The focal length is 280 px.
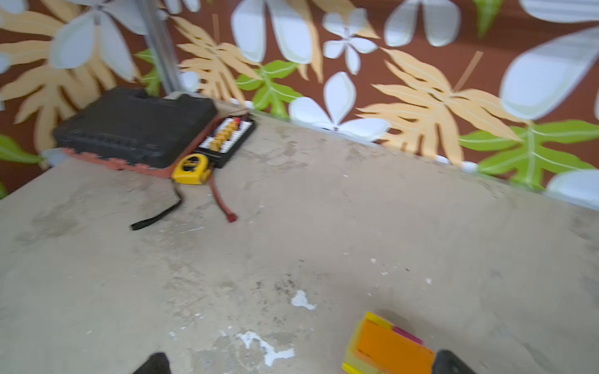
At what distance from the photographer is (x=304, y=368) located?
0.29m

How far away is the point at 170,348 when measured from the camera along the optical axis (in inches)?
12.12

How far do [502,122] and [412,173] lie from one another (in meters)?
0.15

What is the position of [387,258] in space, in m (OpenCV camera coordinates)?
(0.120, 0.093, 0.375)

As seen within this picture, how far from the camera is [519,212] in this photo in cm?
41.9

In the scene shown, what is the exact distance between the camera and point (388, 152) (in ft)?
1.75

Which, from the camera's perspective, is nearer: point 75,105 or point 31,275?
point 31,275

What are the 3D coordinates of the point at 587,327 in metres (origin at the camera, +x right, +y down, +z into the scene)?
(0.322, 0.148, 0.300)

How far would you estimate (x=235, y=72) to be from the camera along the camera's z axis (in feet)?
2.23

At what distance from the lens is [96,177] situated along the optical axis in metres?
0.53

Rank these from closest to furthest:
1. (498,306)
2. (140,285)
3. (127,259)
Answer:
(498,306) < (140,285) < (127,259)

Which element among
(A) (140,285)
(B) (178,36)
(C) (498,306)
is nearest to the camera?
(C) (498,306)

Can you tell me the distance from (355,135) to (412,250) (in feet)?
0.95

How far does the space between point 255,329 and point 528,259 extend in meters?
0.36

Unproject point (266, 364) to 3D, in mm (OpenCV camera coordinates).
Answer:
(-36, 182, 292)

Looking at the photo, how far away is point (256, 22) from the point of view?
22.61 inches

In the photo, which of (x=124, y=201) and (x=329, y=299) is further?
(x=124, y=201)

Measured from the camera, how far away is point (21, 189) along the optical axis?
20.30 inches

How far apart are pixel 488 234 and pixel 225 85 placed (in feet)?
2.09

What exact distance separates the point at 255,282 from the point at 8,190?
553 mm

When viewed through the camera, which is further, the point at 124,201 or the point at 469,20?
the point at 124,201

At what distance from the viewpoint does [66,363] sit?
0.30m

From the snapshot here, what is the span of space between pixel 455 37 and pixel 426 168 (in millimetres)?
189
